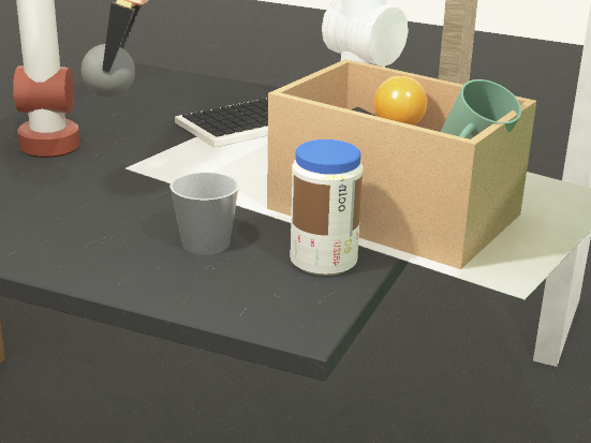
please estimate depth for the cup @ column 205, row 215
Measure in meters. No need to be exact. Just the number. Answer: 1.2
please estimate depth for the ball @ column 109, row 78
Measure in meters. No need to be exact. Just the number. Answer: 1.2
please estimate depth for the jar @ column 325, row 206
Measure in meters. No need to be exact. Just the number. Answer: 1.2
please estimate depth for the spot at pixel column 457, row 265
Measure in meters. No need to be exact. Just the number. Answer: 1.2
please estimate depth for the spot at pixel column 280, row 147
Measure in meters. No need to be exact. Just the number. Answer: 1.3
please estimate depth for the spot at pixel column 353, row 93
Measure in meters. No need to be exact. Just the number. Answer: 1.5
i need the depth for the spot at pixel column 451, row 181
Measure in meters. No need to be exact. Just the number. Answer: 1.2
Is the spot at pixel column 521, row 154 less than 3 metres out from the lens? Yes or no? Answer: yes
